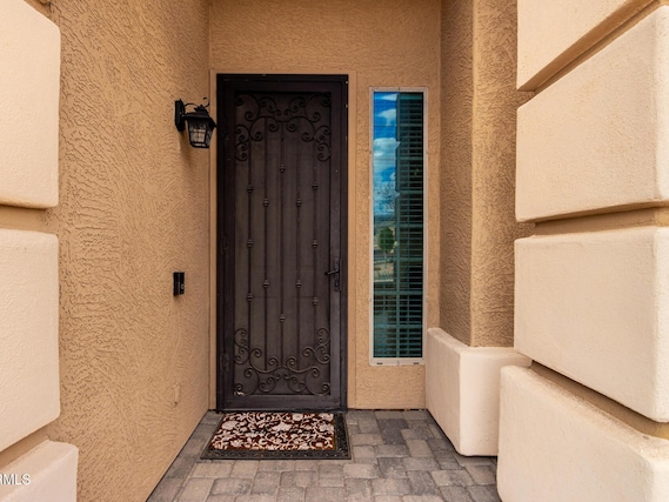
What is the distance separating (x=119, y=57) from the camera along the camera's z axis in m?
1.90

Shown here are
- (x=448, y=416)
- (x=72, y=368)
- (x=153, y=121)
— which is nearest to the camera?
(x=72, y=368)

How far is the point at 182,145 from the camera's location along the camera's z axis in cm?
282

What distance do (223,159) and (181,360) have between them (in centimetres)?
177

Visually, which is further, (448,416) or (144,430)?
(448,416)

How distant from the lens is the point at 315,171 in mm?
3635

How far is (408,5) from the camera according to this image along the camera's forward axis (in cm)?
361

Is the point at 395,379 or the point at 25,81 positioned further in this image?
the point at 395,379

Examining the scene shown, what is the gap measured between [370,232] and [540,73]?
1.94m

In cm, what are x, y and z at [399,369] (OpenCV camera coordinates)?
(58, 107, 364)

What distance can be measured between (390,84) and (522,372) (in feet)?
8.73

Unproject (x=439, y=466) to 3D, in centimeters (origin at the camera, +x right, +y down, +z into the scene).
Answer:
(69, 144, 270)

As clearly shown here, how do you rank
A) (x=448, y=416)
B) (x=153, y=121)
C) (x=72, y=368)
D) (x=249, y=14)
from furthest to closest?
(x=249, y=14)
(x=448, y=416)
(x=153, y=121)
(x=72, y=368)

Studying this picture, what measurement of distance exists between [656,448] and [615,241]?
66cm

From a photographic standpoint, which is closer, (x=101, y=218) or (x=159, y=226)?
(x=101, y=218)

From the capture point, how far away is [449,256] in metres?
3.35

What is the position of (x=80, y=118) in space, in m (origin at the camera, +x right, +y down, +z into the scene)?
(-1.03, -0.54, 1.59)

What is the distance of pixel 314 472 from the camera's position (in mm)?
2609

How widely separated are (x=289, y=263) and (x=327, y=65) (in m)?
1.82

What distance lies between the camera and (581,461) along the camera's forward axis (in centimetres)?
153

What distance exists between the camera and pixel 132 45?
80.3 inches

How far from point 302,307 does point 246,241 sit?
0.79 meters

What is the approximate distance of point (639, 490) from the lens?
126cm
